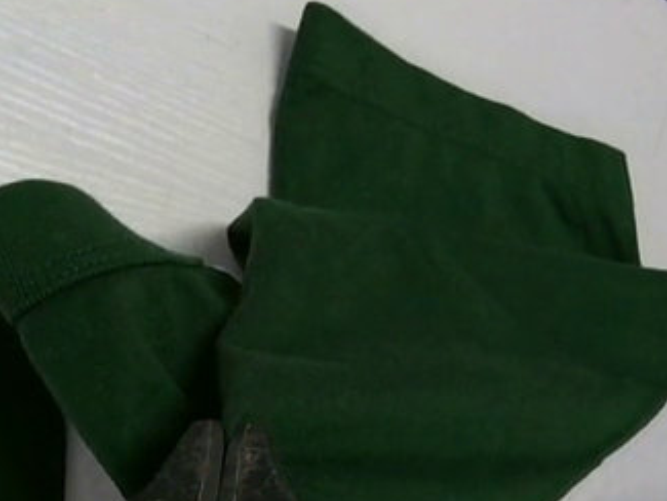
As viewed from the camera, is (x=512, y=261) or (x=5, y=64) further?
(x=512, y=261)

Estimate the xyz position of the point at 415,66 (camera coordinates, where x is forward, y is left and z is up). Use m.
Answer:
(0.312, -0.029, 0.067)

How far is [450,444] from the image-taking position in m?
0.213

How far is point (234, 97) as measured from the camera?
263 millimetres

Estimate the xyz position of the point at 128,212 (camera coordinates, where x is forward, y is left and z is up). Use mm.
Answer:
(227, 58, 11)

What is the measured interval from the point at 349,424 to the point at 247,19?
148mm

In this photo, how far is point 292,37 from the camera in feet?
0.941

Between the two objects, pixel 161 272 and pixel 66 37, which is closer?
pixel 161 272

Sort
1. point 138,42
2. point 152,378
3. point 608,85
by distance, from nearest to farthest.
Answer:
point 152,378 → point 138,42 → point 608,85

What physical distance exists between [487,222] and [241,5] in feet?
0.393

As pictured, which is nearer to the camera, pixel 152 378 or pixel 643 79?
pixel 152 378

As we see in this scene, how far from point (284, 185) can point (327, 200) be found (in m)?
0.016

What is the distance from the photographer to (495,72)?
35.2cm

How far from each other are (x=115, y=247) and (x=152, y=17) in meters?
0.114

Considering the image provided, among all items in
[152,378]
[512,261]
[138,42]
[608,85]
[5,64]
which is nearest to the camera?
[152,378]

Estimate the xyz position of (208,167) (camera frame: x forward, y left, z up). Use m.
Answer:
(0.249, 0.038, 0.025)

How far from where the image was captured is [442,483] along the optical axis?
8.45 inches

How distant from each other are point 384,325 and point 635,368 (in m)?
0.131

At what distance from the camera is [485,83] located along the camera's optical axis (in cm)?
34.6

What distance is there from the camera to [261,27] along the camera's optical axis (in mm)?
279

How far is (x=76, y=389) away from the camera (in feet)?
0.507

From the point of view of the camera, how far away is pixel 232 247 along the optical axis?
0.244 metres

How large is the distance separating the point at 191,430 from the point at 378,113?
0.182m
